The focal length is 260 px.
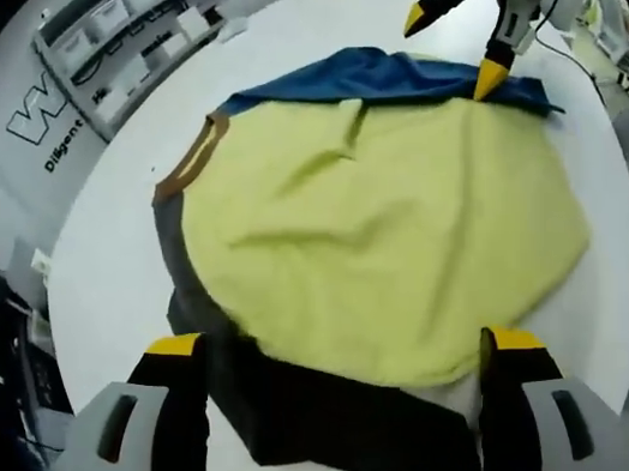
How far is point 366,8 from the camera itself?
40.4 cm

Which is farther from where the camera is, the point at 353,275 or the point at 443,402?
the point at 353,275

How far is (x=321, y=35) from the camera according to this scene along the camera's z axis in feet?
1.214

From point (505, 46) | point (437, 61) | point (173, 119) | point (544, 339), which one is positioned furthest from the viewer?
point (173, 119)

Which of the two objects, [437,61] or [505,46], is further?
[437,61]

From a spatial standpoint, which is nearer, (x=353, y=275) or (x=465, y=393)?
(x=465, y=393)

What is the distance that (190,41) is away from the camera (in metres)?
1.522

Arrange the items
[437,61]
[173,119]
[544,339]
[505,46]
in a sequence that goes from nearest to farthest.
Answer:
1. [544,339]
2. [505,46]
3. [437,61]
4. [173,119]

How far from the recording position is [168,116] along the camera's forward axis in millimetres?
435

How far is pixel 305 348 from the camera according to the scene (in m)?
0.139

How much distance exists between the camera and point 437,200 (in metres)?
0.153

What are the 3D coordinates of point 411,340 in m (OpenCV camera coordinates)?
(0.049, 0.057, 0.120)

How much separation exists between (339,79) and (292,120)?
0.071 meters

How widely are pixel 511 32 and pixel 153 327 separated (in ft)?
1.375

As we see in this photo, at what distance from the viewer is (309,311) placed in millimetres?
153

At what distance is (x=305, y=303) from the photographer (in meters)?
0.155

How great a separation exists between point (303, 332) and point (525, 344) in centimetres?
11.8

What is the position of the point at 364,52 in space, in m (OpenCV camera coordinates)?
(0.049, -0.202, 0.225)

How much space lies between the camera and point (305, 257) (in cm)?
16.5

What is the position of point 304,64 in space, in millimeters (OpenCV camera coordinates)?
(-23, -253, 319)

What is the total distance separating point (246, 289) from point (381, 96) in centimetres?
20.2

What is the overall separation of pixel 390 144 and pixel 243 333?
177mm

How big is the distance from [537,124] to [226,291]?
0.293 metres
